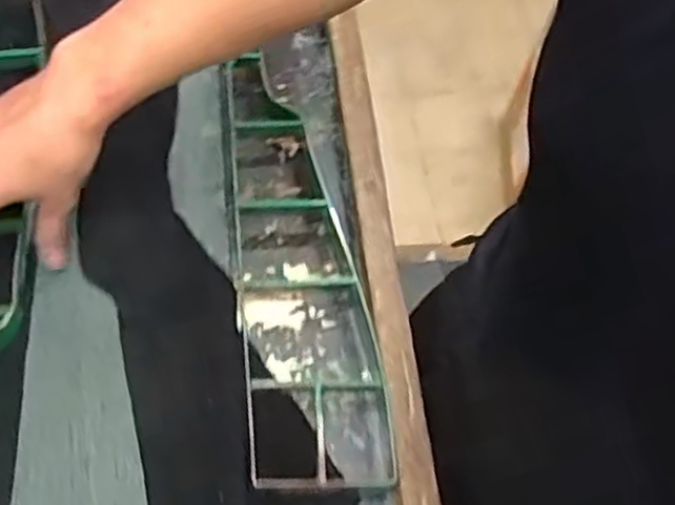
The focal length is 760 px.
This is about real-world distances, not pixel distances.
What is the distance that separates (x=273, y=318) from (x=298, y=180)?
0.457 ft

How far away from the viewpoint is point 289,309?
2.025ft

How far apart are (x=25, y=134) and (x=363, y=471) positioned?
0.331 meters

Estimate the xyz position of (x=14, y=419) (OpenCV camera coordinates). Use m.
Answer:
(-0.230, 0.118, 0.515)

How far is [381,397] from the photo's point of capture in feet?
1.897

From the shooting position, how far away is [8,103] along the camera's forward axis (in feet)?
1.656

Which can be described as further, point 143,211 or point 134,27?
point 143,211

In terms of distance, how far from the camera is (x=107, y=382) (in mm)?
536

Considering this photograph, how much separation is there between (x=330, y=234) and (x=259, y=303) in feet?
0.299

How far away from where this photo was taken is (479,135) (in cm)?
202.3

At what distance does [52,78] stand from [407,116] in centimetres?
154.6

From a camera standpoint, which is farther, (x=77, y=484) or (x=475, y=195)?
(x=475, y=195)

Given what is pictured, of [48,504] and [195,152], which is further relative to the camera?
[195,152]

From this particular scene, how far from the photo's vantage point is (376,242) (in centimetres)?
61.4

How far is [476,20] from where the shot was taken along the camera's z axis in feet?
6.546

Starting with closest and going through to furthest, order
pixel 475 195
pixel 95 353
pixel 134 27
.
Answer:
1. pixel 134 27
2. pixel 95 353
3. pixel 475 195

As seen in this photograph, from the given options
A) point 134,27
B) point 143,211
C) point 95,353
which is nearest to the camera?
point 134,27

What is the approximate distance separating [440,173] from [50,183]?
5.117 ft

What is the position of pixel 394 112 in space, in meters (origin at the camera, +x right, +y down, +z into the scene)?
(0.139, -0.346, 1.967)

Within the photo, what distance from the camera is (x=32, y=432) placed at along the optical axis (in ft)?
1.656

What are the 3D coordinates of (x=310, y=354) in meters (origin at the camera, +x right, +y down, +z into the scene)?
(-0.022, 0.082, 0.598)

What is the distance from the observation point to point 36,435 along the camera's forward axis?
1.658ft

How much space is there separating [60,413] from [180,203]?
0.200m
